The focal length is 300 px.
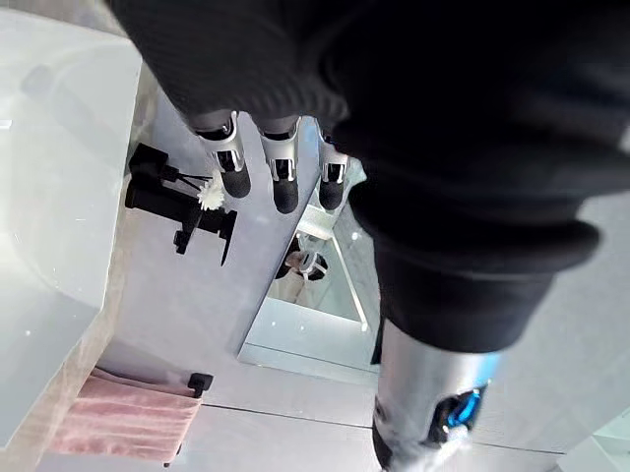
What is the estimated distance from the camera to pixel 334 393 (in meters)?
0.95

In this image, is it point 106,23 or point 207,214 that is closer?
point 106,23

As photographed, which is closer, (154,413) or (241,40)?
(241,40)

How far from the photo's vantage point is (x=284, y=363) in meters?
0.85

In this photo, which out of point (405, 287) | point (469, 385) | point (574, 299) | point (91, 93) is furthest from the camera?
point (574, 299)

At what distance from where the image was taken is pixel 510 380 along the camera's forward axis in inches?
39.64

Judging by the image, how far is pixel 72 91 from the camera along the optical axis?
34.1 cm

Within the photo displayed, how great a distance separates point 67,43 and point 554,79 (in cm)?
43.8

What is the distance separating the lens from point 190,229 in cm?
44.8

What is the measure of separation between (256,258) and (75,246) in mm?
322

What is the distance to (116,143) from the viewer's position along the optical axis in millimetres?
394

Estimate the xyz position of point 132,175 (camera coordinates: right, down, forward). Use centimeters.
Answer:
(-30.1, -11.5, 46.1)

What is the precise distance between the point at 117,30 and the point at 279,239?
0.43 m

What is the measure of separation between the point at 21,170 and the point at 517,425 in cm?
160.3

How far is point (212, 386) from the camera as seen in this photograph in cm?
84.0

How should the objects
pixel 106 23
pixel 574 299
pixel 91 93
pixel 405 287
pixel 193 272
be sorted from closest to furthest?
1. pixel 405 287
2. pixel 106 23
3. pixel 91 93
4. pixel 193 272
5. pixel 574 299

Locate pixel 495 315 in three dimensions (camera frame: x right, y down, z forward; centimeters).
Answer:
(5.6, 2.2, 9.8)

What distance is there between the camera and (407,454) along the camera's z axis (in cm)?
15.9

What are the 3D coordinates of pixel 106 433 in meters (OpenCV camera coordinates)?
(-0.567, 0.478, 0.764)

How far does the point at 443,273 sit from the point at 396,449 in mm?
129

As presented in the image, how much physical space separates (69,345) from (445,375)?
1.753 ft

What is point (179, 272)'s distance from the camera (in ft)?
2.15

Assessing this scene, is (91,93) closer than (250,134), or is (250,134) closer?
(91,93)
